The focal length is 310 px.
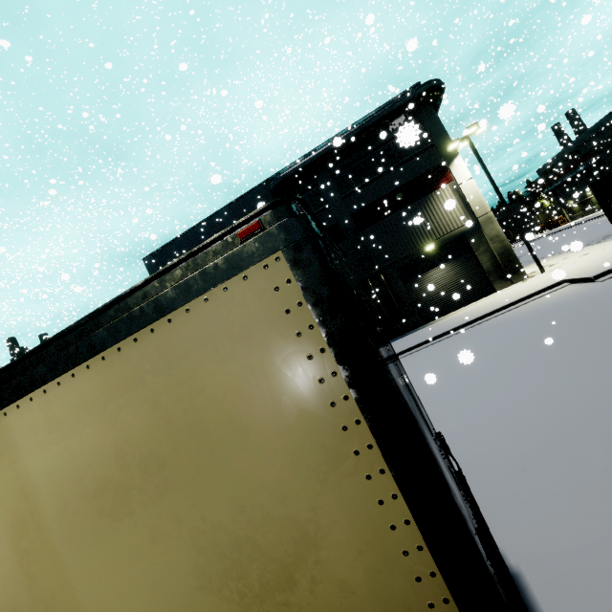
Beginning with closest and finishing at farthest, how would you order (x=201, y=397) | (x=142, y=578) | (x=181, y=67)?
(x=201, y=397) < (x=142, y=578) < (x=181, y=67)

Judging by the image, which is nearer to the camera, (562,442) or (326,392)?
(326,392)

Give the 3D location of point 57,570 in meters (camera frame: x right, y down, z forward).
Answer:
(-1.49, 1.59, 1.83)

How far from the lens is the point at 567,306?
11352 mm

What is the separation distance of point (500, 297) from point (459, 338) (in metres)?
5.41

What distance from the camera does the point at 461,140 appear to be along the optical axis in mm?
19516

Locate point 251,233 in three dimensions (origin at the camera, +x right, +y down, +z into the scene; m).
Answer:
(-0.27, -0.35, 1.50)

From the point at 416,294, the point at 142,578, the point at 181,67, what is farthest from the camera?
the point at 416,294

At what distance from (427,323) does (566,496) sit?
17747 mm

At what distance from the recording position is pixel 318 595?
1461 millimetres

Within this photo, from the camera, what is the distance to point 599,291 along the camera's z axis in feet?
37.2

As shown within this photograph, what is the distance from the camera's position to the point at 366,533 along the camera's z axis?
1399 millimetres

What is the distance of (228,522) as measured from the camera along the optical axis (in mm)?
1562

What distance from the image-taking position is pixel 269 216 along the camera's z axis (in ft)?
4.92

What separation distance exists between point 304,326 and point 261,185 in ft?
80.1

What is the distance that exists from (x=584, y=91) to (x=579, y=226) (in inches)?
1764

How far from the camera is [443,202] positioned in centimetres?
2075

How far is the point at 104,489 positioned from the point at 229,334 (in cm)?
119

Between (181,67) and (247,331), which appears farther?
(181,67)

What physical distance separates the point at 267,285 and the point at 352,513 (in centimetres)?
113

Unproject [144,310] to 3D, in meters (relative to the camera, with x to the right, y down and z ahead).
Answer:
(-0.85, 0.02, 1.62)

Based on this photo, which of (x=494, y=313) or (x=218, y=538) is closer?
(x=218, y=538)

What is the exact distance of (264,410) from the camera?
1497 mm
